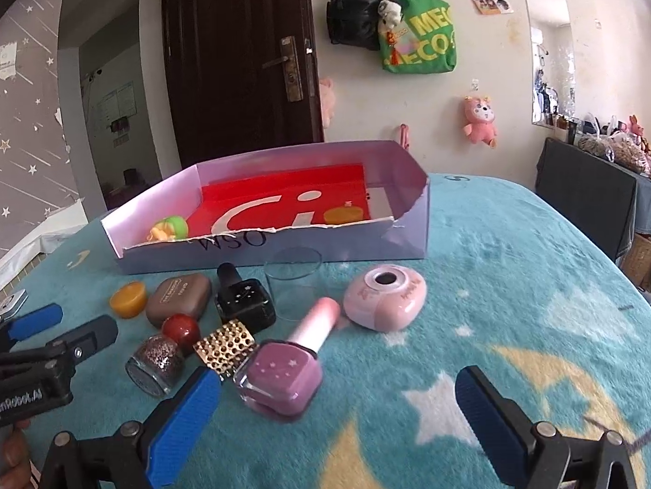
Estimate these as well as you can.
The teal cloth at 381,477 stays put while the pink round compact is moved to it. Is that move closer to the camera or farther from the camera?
closer
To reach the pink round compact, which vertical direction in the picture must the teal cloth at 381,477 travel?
up
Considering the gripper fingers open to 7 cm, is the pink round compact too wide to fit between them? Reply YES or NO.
NO
